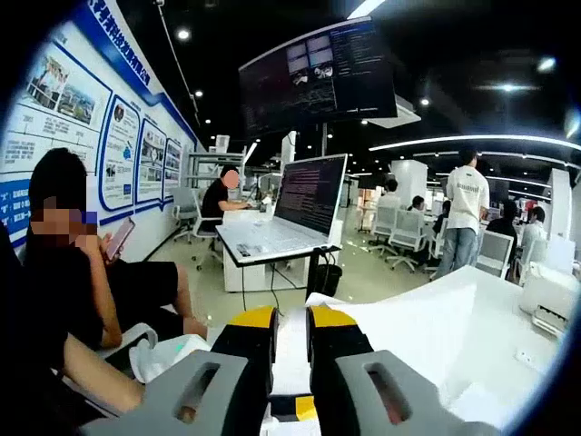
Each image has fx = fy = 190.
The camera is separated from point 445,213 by 2.06 m.
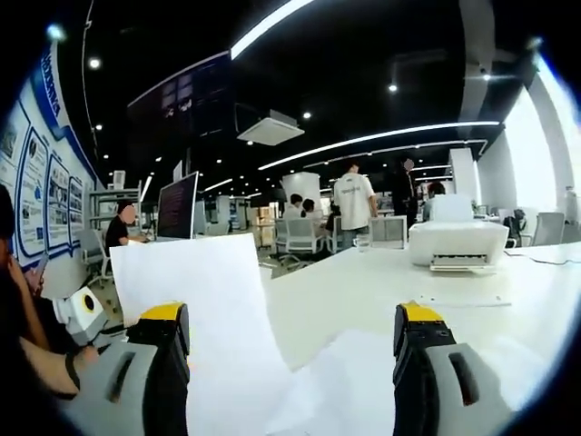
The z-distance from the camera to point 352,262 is 0.79 m.
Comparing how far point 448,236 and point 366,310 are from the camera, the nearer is point 366,310.
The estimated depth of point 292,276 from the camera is 0.68 m.
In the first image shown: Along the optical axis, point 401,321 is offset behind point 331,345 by 0.30 m.
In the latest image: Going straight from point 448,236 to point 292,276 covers 0.60 m.
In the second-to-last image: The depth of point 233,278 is 1.75 m.
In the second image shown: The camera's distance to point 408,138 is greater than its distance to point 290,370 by 3.74 m.
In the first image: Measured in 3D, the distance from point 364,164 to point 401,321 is 5.46 m.
